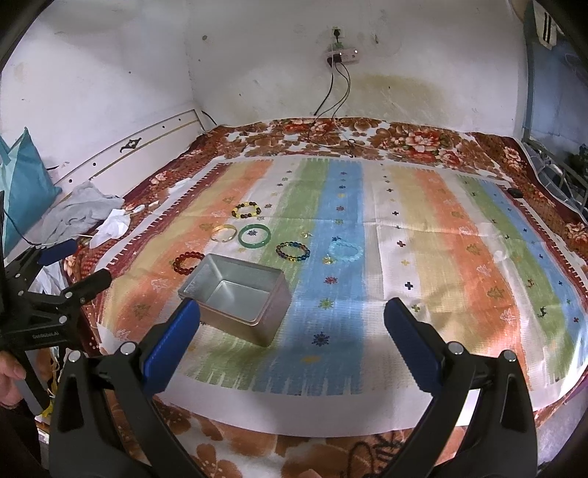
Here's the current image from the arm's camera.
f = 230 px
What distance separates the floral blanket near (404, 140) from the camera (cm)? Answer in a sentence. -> The estimated depth of the floral blanket near (404, 140) from the camera is 91 centimetres.
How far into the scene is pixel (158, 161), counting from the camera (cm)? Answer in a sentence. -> Pixel (158, 161) lies at roughly 102 centimetres from the camera.
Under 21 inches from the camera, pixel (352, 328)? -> Yes
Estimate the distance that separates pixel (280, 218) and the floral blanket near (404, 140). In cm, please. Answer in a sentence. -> From pixel (280, 218) to the floral blanket near (404, 140) it is 78 centimetres.
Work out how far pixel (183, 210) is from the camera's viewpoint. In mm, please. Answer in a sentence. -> Seen from the camera, pixel (183, 210) lies at a depth of 642 millimetres.
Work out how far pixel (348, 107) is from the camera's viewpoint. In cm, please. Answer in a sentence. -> The range from the camera to pixel (348, 107) is 108 centimetres.
